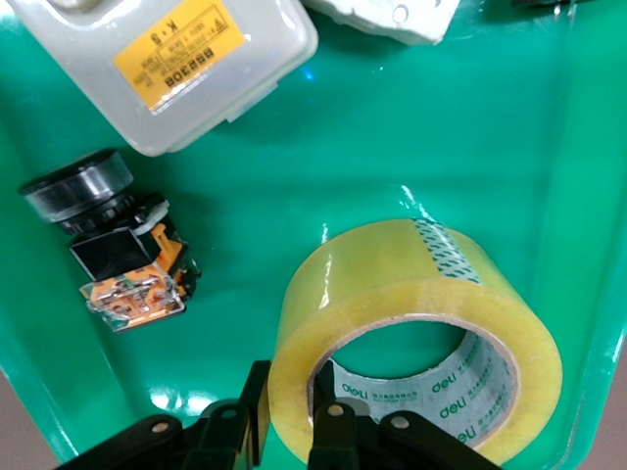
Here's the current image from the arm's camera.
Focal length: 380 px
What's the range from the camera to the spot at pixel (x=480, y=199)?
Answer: 6.3 inches.
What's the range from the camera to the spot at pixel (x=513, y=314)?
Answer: 5.0 inches.
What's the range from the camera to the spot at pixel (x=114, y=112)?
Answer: 3.8 inches.
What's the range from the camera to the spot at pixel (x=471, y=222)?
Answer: 6.4 inches.
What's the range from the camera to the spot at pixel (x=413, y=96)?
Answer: 5.5 inches.
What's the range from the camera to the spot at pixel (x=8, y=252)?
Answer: 5.8 inches.
